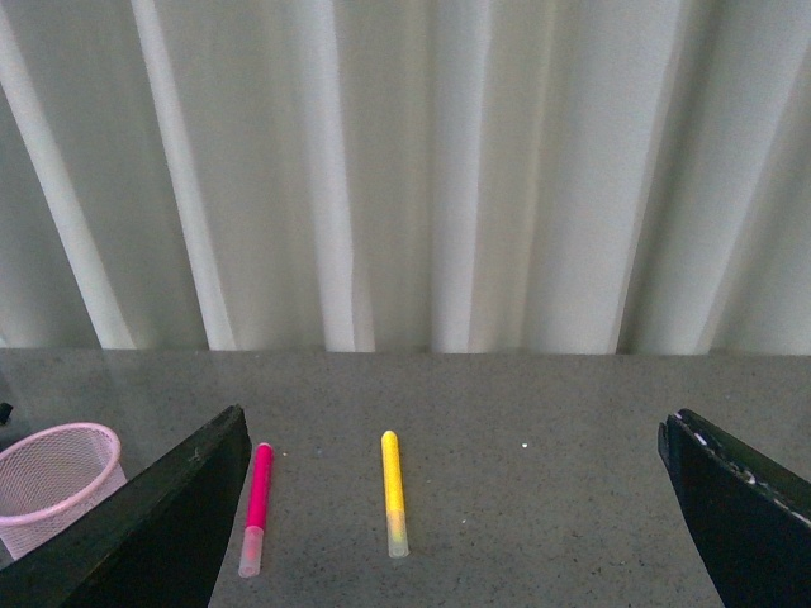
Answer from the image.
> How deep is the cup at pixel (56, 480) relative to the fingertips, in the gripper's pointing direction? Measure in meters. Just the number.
0.191
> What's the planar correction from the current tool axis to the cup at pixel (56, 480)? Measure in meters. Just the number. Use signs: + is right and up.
(-0.279, -0.238)
